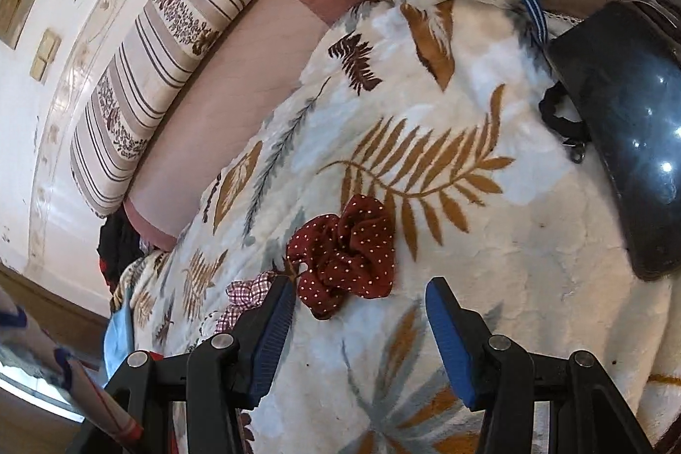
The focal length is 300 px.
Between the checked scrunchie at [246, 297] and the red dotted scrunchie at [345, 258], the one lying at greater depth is the checked scrunchie.
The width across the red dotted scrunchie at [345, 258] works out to 6cm.
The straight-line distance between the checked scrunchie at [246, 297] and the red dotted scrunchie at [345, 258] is 13cm.
